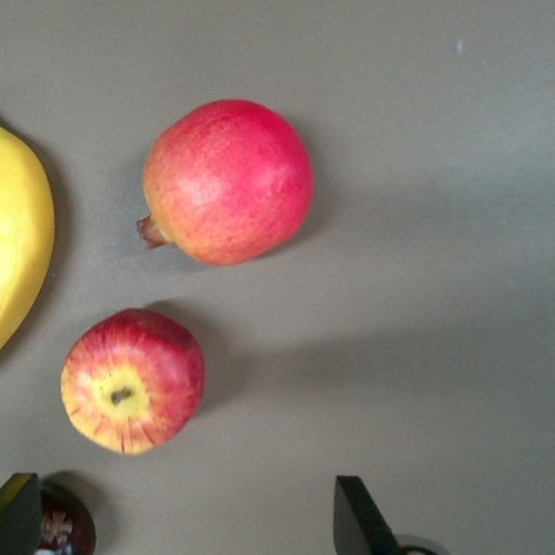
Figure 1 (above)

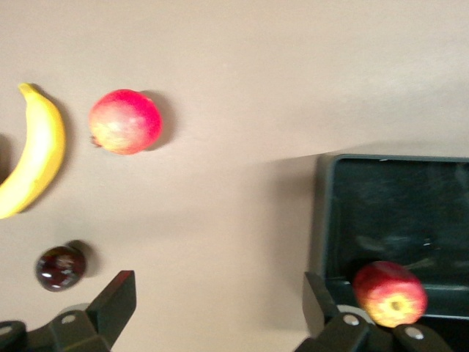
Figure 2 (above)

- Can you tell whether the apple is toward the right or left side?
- Right
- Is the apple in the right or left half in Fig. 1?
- Left
